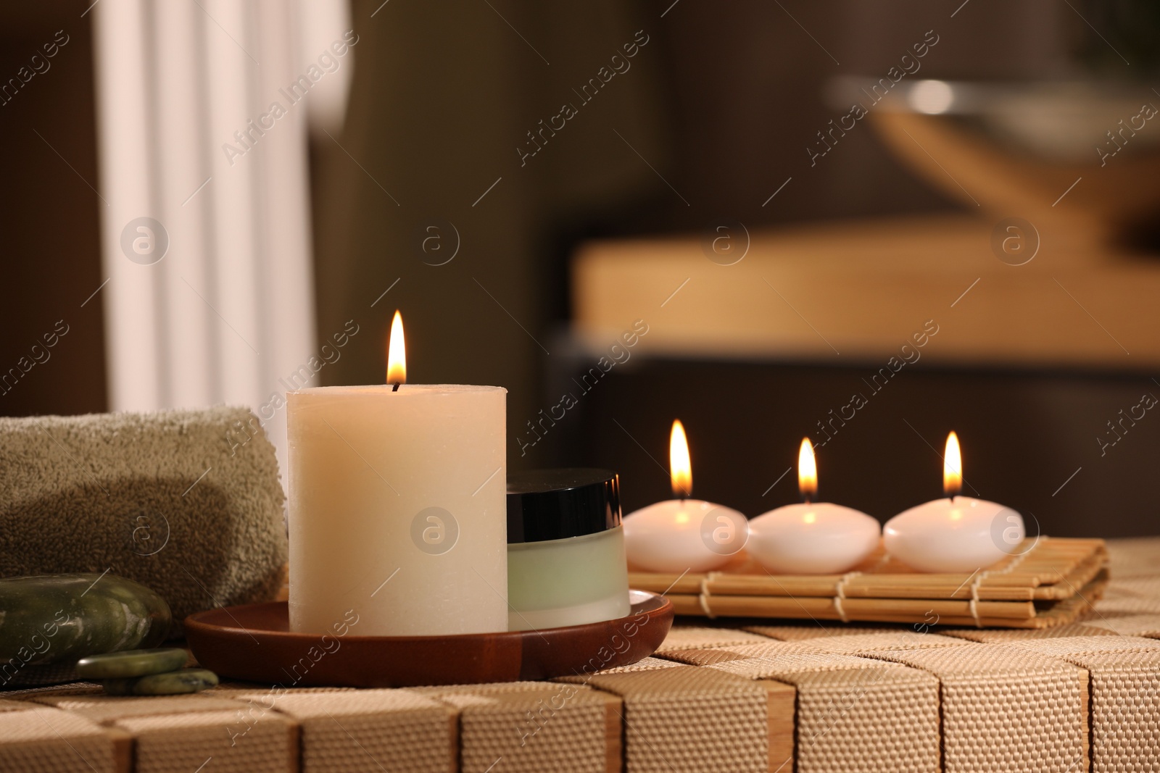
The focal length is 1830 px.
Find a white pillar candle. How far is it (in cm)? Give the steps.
Location: (398, 508)
Edges: (396, 315), (405, 635)
Apparent size = √((405 - 396)² + (635 - 315)²) = 320 px
True size ≈ 10.1 cm
Depth = focal length × true size / apparent size = 1830 × 10.1 / 320 = 57.8 cm
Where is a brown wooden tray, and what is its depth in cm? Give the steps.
Location: (415, 656)
Edges: (193, 649), (659, 645)
Apparent size = √((659 - 193)² + (649 - 645)²) = 466 px
True size ≈ 14.5 cm
Depth = focal length × true size / apparent size = 1830 × 14.5 / 466 = 56.9 cm
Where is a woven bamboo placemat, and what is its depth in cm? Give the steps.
Location: (904, 589)
Edges: (632, 585), (1134, 599)
Apparent size = √((1134 - 632)² + (599 - 585)²) = 502 px
True size ≈ 18.6 cm
Depth = focal length × true size / apparent size = 1830 × 18.6 / 502 = 67.8 cm
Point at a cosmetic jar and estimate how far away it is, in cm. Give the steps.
Location: (565, 548)
Edges: (564, 469), (565, 625)
Apparent size = √((565 - 564)² + (625 - 469)²) = 156 px
True size ≈ 5.1 cm
Depth = focal length × true size / apparent size = 1830 × 5.1 / 156 = 59.8 cm
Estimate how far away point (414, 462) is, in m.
0.570
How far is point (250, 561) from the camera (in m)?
0.668
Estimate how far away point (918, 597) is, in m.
0.666
